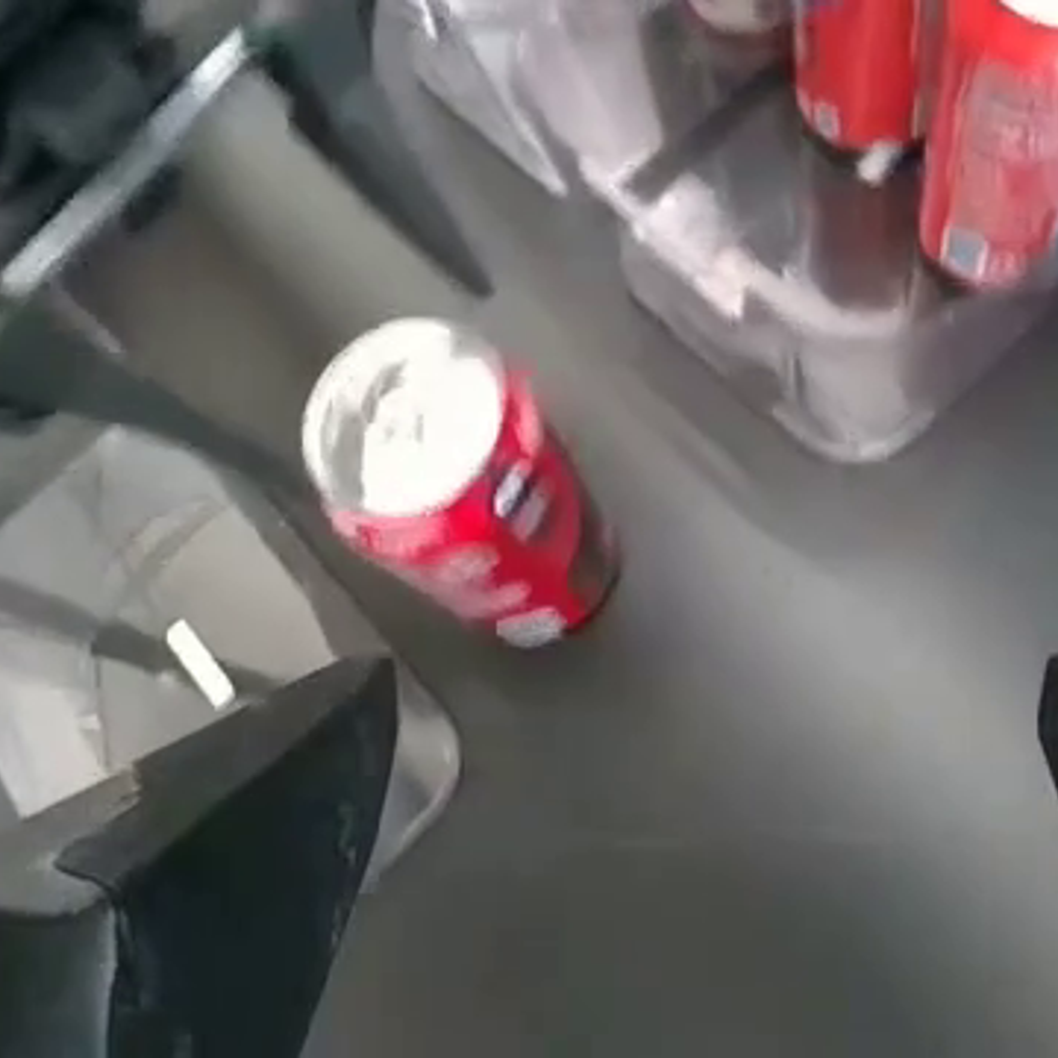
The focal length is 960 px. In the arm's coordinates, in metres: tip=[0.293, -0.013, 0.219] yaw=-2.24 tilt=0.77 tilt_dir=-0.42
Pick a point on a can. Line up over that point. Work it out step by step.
Can: pixel (456, 483)
Spot straight below the gripper: (825, 841)
Error right in the picture ~ -0.078 m
Error up in the picture ~ 0.077 m
Picture right, in the arm's axes = (cos(yaw), sin(yaw)) = (cos(-2.24), sin(-2.24)) = (-0.620, -0.784)
Picture up, in the arm's axes = (-sin(yaw), cos(yaw)) = (0.784, -0.620)
Move = error right * picture right + error up * picture up = -0.078 * (-0.620, -0.784) + 0.077 * (0.784, -0.620) = (0.109, 0.013) m
New position = tip + move = (0.293, -0.013) + (0.109, 0.013) = (0.402, 0.000) m
Distance to move = sqrt(0.109**2 + 0.013**2) = 0.110 m
Already lined up (within 0.02 m)? 0.110 >= 0.02, so no
